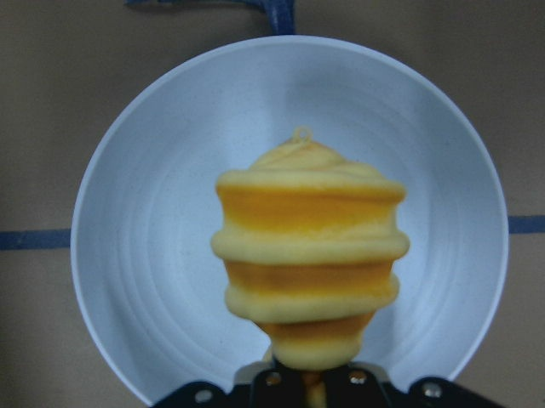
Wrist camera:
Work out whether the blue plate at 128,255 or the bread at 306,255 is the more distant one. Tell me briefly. The blue plate is more distant.
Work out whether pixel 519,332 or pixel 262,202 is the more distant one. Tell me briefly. Pixel 519,332 is more distant.
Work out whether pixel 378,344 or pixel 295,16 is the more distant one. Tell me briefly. Pixel 378,344 is more distant.
